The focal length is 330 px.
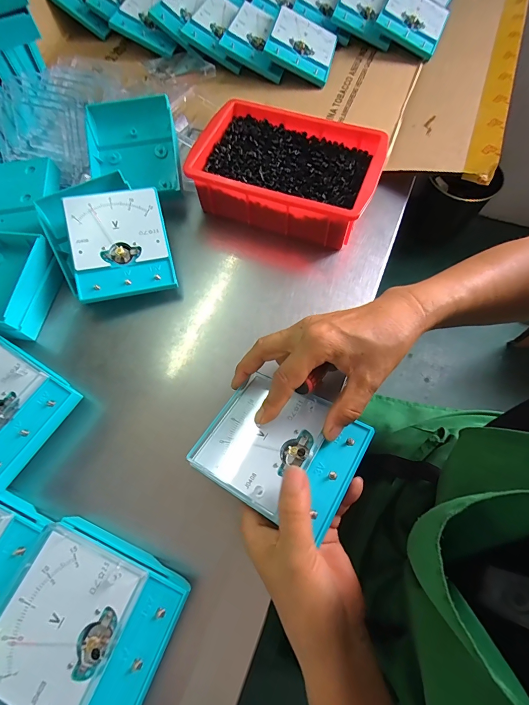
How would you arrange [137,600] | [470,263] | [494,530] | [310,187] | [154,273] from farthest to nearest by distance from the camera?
[310,187], [154,273], [470,263], [137,600], [494,530]

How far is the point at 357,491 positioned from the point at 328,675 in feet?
0.350

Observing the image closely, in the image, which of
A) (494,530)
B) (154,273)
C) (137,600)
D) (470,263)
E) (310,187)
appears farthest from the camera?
(310,187)

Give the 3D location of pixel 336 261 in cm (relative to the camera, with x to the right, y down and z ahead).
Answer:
(8.2, -10.4, 38.1)

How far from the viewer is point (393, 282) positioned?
135.9cm

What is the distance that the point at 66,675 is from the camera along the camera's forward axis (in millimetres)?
215

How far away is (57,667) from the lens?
0.217m

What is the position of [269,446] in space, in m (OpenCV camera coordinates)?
(0.004, 0.074, 0.264)

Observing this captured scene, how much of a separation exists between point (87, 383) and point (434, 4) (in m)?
0.747

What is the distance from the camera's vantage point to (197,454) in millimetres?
263

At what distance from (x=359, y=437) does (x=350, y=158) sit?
0.318 meters

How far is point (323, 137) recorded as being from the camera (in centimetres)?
39.4

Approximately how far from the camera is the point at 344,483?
0.801 feet

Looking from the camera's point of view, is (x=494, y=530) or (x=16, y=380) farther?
(x=16, y=380)

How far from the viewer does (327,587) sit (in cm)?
20.4

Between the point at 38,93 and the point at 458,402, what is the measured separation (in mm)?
1239

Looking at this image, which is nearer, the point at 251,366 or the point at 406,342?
the point at 406,342

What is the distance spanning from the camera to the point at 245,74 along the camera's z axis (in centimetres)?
50.1

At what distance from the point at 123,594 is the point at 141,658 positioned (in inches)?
1.59

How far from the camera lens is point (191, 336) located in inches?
13.70

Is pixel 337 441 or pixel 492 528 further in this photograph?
pixel 337 441

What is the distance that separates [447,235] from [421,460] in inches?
49.38

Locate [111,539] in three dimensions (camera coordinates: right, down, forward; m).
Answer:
(-0.122, 0.148, 0.264)
